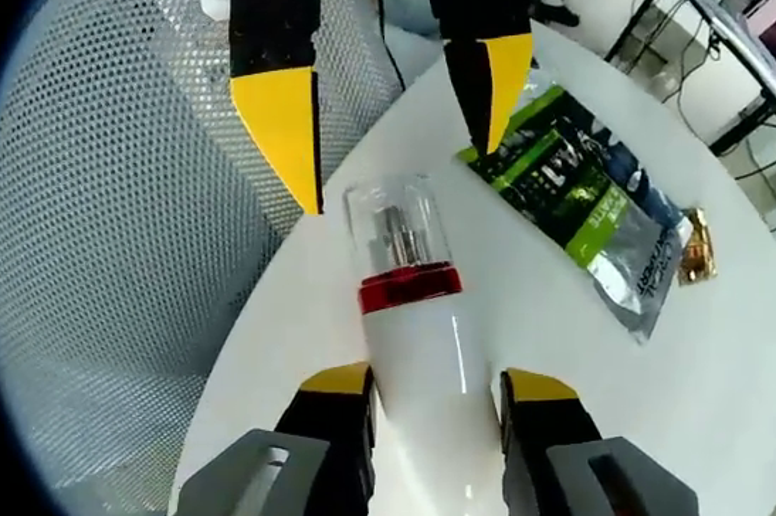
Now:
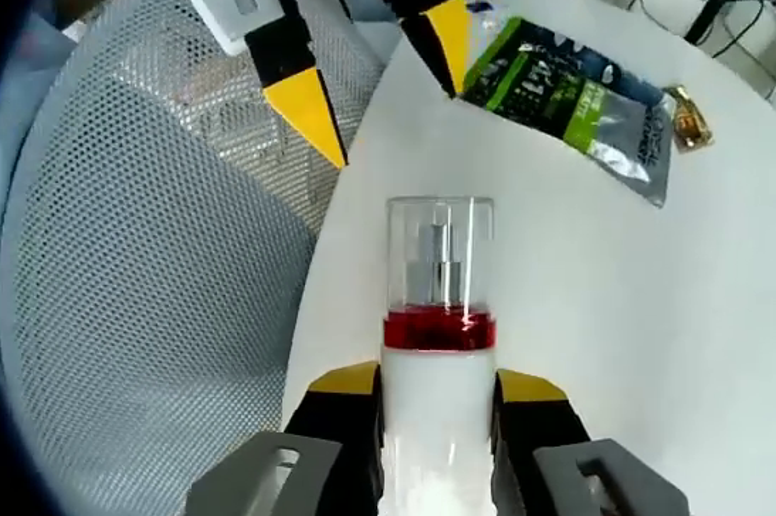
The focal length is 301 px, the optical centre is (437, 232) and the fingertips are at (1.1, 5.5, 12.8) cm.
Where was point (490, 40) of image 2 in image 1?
[523, 104]
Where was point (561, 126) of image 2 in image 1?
[568, 231]
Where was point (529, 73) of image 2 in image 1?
[554, 156]
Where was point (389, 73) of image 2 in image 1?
[402, 105]
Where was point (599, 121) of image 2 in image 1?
[611, 235]
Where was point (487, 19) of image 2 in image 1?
[529, 78]
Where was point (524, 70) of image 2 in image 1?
[549, 151]
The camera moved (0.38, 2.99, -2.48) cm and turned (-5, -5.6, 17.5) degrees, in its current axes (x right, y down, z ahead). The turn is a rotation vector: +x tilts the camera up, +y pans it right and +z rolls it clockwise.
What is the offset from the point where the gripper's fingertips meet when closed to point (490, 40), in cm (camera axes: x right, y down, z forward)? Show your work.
Match in image 1: (523, 104)
Lens distortion: too large to triangulate
Estimated depth ≈ 19.7 cm
Right of the camera ≈ 4.1 cm
Down from the camera ≈ -14.9 cm
From the fingertips = (right, down, depth) - fingertips = (4.1, -14.9, 19.7) - (1.1, 5.5, 12.8) = (3.0, -20.4, 6.9) cm
Is that point where the fingertips would close? no
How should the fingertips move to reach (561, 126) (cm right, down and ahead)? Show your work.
Match in image 1: (568, 231)
Lens distortion: too large to triangulate
Estimated depth ≈ 17.2 cm
Right of the camera ≈ 7.9 cm
Down from the camera ≈ -6.7 cm
From the fingertips = (right, down, depth) - fingertips = (7.9, -6.7, 17.2) - (1.1, 5.5, 12.8) = (6.8, -12.2, 4.4) cm
Is that point where the fingertips would close? no
